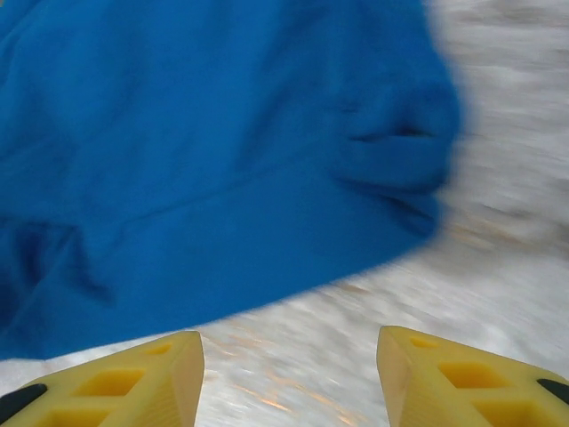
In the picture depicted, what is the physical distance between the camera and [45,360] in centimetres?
26.6

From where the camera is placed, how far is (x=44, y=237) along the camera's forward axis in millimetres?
277

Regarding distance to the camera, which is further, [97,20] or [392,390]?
[97,20]

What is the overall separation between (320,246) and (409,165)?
0.08 m

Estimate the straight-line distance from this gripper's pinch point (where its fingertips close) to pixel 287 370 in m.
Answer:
0.15

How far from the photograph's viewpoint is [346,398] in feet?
0.70

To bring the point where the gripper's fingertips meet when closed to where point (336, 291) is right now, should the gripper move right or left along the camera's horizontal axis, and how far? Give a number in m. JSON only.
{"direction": "right", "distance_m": 0.032}

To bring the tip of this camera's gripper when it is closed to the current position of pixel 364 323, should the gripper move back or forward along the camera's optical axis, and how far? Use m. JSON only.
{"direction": "forward", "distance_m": 0.127}

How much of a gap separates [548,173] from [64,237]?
345 mm

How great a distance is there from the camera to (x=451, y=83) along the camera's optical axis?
0.773 ft

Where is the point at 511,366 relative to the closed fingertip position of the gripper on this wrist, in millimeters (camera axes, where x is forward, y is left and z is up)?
(-25, -44, 5)

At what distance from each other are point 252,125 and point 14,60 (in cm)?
23.3

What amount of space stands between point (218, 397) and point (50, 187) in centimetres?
20.9

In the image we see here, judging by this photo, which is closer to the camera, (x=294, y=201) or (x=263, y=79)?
(x=294, y=201)

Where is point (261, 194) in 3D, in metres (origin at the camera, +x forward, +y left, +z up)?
(0.233, 0.016, 0.013)

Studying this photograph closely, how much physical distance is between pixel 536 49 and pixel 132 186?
0.988 feet

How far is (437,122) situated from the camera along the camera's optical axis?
0.745 ft

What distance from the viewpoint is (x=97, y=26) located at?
0.28m

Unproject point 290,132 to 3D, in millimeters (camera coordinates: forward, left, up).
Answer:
(242, -3, 57)

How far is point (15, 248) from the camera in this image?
27.9 cm

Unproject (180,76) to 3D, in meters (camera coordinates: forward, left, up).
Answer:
(0.275, 0.084, 0.109)

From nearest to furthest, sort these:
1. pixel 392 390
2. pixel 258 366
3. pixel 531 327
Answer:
pixel 392 390 < pixel 531 327 < pixel 258 366

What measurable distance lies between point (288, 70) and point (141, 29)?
0.13 meters

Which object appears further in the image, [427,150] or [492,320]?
[427,150]

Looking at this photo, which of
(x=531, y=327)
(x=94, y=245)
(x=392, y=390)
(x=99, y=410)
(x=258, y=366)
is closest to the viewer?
(x=99, y=410)

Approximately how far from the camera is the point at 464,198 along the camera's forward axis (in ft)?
0.73

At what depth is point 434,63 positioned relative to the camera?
0.24 meters
